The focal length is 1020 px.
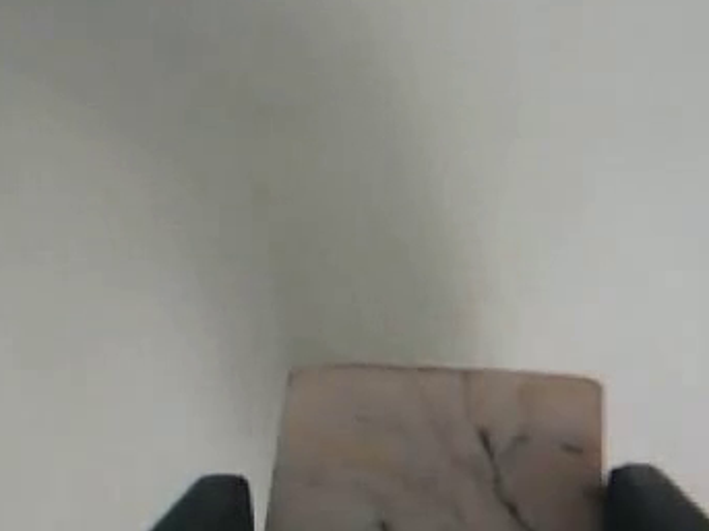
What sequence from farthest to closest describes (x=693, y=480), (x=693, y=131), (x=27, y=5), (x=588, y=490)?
(x=27, y=5)
(x=693, y=131)
(x=693, y=480)
(x=588, y=490)

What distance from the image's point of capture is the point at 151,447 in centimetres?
19.4

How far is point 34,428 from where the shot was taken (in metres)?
0.197

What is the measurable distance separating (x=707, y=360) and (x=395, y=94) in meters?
0.084

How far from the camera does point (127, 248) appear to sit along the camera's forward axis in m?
0.208

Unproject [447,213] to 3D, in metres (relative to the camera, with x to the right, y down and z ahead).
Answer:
(0.019, -0.011, 0.206)

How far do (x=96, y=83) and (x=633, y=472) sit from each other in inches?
5.99

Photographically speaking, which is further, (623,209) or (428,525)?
(623,209)

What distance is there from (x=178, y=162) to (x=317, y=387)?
0.097 meters

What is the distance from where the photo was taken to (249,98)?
0.218m

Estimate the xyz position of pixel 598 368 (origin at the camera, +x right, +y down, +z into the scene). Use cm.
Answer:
(4.7, 2.0, 19.3)

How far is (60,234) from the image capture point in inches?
8.29

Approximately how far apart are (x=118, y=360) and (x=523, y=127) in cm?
9.4

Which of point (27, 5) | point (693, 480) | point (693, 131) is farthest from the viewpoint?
point (27, 5)

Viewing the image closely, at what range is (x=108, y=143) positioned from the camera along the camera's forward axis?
0.217 metres

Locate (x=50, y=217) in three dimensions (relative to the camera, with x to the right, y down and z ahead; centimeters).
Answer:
(-6.2, -1.0, 21.2)

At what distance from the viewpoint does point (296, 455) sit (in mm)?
127

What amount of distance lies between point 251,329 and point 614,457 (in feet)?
0.241

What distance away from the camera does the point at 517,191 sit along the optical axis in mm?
207

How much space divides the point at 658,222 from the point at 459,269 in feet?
0.136

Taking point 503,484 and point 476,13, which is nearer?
point 503,484

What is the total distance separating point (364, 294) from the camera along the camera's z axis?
201 millimetres

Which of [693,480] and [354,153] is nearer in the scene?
[693,480]
